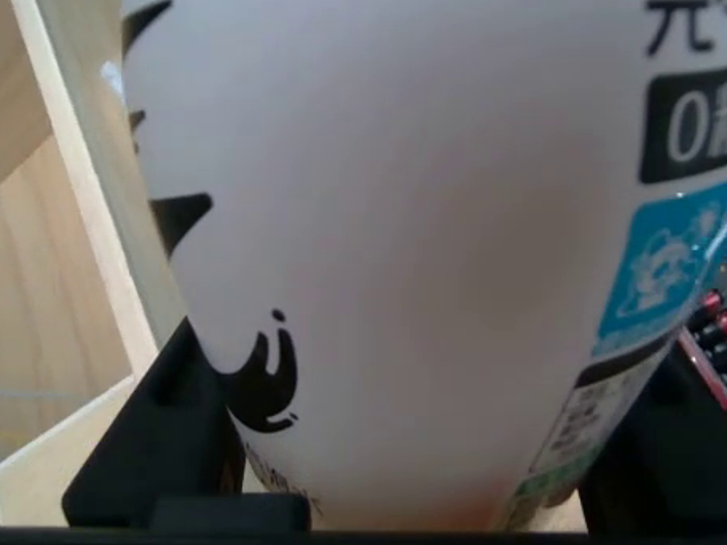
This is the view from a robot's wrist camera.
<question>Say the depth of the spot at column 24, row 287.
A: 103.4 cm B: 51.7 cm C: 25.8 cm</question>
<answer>A</answer>
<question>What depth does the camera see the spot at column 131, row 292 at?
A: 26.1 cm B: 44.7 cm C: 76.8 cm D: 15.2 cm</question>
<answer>A</answer>
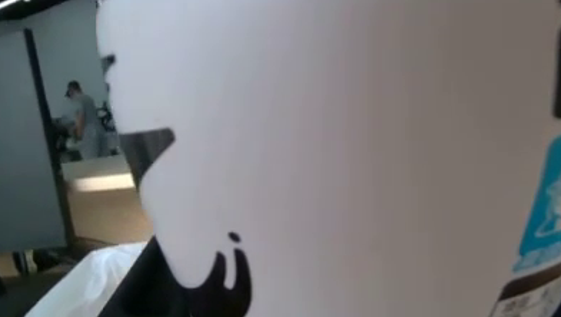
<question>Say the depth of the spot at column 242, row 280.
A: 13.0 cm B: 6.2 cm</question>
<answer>B</answer>
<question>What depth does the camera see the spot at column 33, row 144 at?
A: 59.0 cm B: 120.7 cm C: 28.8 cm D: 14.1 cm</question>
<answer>A</answer>
